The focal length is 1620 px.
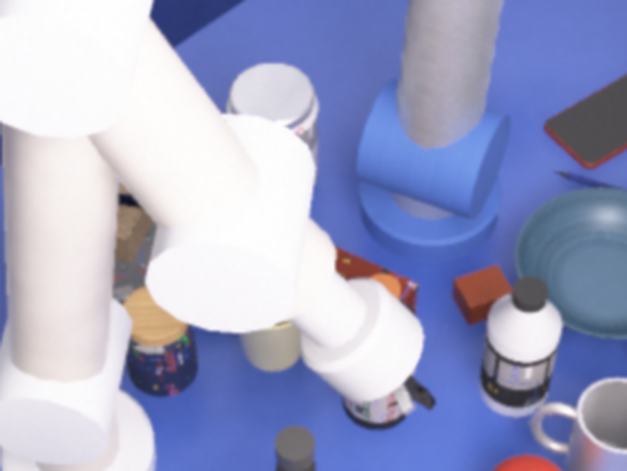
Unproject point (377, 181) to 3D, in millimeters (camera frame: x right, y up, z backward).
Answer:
(60, 51, -1543)

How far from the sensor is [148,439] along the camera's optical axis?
142.5 cm

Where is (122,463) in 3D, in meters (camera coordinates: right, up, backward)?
(-0.168, -0.200, -1.410)

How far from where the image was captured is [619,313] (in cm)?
154.3

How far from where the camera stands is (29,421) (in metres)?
1.29

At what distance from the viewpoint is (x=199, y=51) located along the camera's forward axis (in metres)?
1.76

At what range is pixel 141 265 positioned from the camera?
1.52 m

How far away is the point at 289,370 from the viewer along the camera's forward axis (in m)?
1.51

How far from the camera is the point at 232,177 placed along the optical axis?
3.529 feet

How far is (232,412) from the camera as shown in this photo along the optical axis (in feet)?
4.86
